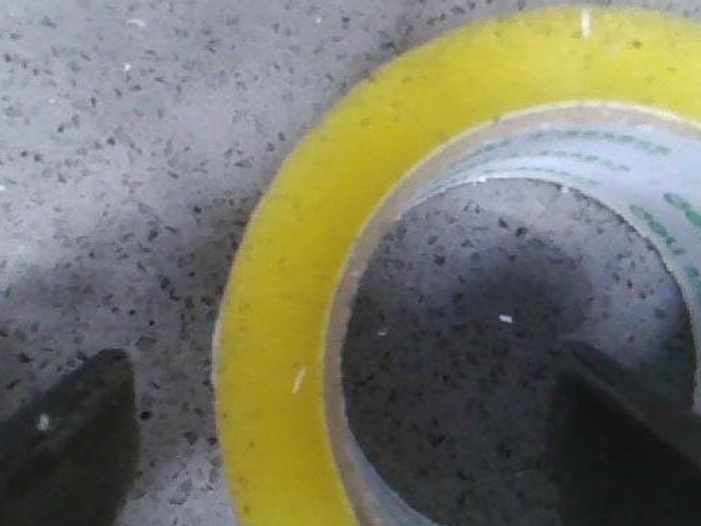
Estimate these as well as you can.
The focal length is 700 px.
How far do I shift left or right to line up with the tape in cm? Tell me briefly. For the tape: 4.5 cm to the right.
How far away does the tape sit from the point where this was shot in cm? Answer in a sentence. It's 10.1 cm away.
